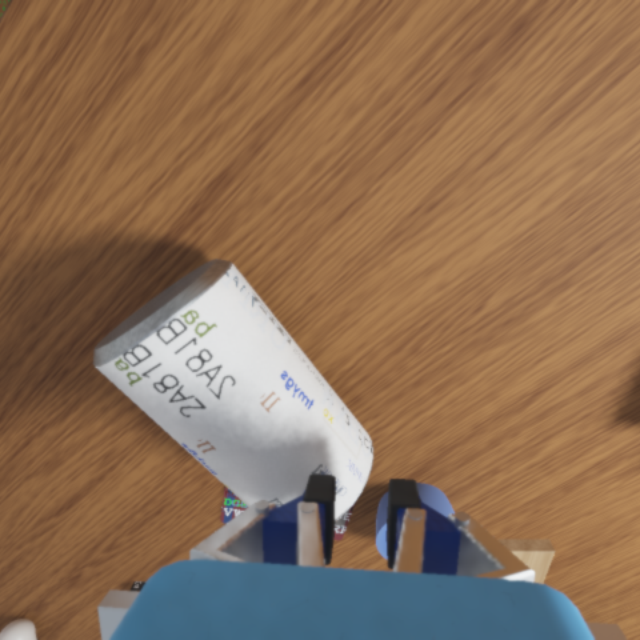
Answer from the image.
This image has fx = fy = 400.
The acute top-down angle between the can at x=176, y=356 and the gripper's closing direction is 57°.
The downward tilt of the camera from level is 63°.
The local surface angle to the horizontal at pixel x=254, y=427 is 25°.
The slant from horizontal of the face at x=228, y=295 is 72°.
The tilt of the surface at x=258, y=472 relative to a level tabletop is 4°.
